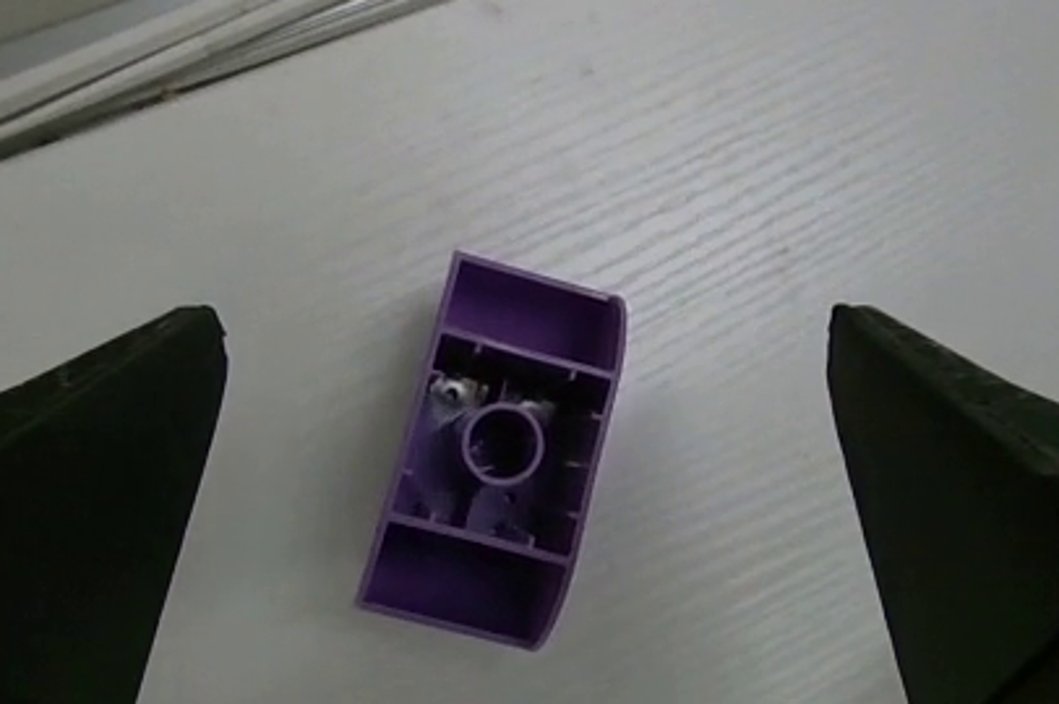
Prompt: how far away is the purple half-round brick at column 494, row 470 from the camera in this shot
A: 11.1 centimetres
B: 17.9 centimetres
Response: B

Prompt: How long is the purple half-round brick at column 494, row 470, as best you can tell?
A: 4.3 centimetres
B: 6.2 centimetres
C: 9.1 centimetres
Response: B

